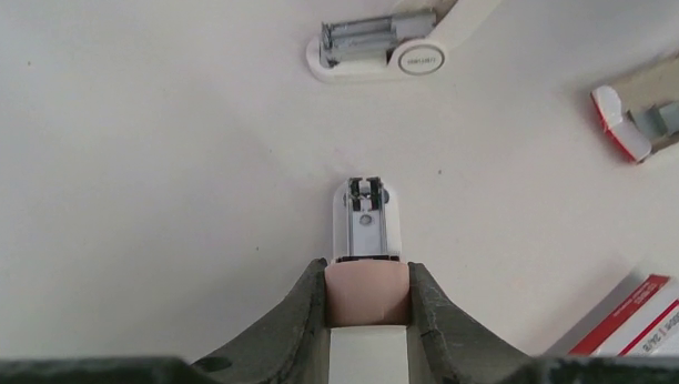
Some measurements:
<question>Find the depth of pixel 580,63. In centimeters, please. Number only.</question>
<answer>21.9</answer>
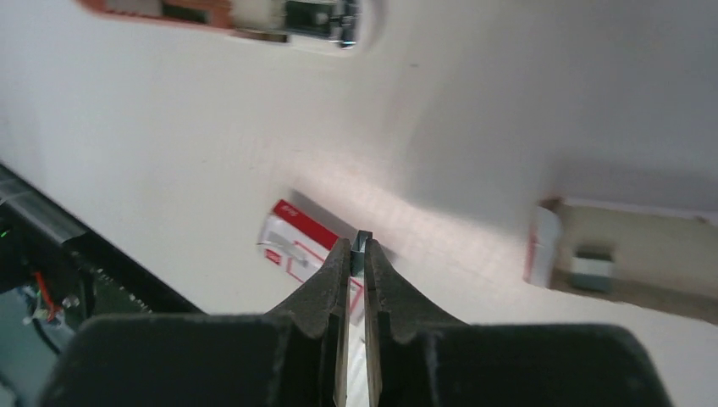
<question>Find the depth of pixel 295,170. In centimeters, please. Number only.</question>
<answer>19.2</answer>
